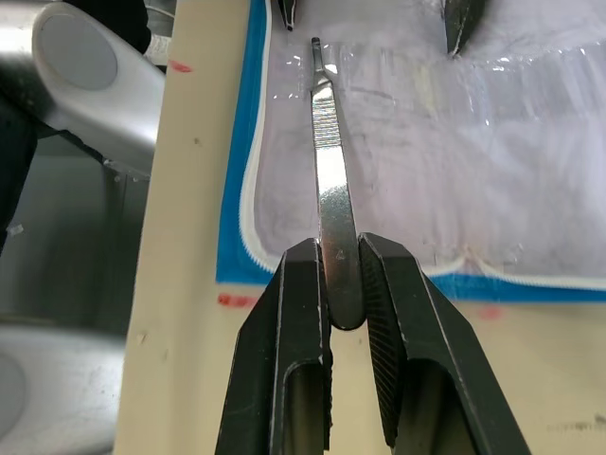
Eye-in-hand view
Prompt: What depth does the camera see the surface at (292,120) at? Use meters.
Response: 0.144

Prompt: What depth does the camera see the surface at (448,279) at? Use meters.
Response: 0.133

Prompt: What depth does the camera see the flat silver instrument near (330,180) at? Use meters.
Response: 0.115

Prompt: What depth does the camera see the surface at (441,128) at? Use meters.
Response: 0.152

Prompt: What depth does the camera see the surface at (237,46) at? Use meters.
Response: 0.157

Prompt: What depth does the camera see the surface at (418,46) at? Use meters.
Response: 0.164

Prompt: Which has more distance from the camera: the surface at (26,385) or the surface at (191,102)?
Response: surface at (26,385)

